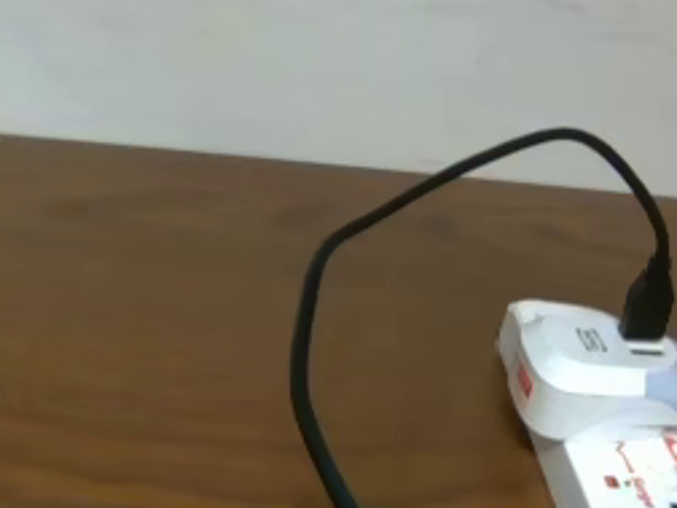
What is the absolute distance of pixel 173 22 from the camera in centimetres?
56.1

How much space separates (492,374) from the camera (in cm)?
42.2

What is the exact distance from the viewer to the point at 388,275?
49.2 cm

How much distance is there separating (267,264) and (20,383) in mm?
160

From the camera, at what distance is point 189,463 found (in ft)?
1.114

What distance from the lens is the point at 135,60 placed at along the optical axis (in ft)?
1.872

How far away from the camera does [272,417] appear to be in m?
0.370

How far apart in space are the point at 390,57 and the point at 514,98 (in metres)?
0.087

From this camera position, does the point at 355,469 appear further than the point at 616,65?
No

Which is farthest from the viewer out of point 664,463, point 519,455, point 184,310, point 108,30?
point 108,30

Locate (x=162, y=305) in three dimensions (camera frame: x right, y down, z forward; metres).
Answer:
(-0.090, 0.026, 0.436)

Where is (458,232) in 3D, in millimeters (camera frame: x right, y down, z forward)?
(72, -13, 551)

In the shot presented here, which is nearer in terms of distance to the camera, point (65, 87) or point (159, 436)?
point (159, 436)

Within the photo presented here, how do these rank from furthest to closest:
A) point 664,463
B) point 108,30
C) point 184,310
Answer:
1. point 108,30
2. point 184,310
3. point 664,463

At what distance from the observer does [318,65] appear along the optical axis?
1.899 ft

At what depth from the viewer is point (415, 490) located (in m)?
0.345

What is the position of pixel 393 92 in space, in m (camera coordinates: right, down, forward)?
(0.035, -0.106, 0.589)

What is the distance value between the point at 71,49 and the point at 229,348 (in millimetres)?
268

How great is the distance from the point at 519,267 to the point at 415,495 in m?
0.213

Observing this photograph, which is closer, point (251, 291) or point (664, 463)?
point (664, 463)

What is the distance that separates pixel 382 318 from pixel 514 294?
85 mm

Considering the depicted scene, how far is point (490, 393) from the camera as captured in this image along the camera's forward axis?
1.341 feet

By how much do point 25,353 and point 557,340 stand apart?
231 millimetres
